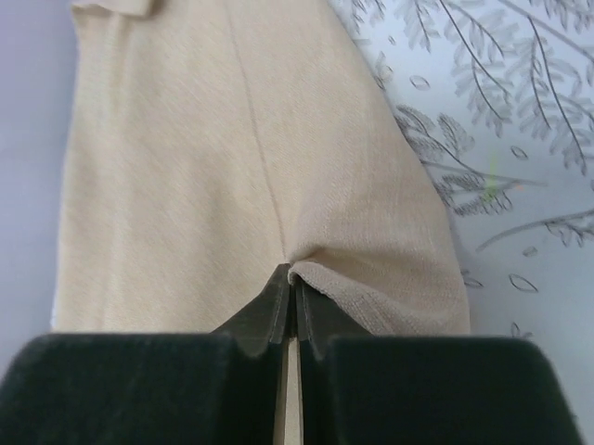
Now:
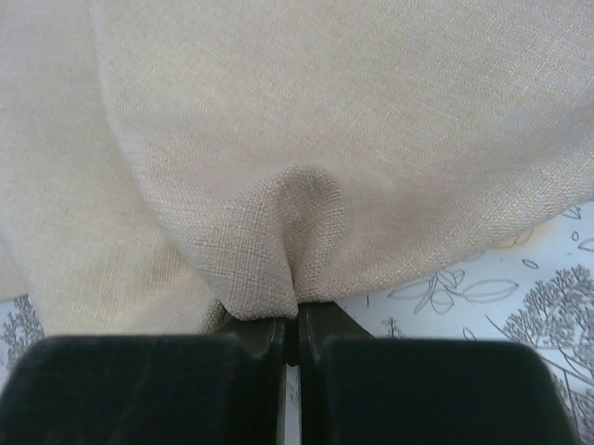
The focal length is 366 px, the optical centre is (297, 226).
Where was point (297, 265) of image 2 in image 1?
moved
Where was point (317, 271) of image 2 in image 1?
moved
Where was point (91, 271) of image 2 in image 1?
hidden
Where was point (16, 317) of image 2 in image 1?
hidden
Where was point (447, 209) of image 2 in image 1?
hidden
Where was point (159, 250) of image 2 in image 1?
hidden
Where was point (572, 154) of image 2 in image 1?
hidden
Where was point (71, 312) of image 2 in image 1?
hidden
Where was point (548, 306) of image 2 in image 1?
out of view
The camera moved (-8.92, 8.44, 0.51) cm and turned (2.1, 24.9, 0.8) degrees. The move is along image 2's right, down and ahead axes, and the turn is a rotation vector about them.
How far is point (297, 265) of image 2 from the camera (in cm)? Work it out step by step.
Same point in image 1: it moved, so can't triangulate
Depth by eye ≈ 10.5 cm
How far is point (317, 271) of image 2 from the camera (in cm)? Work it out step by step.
Same point in image 1: it moved, so can't triangulate
Depth by eye ≈ 10.5 cm
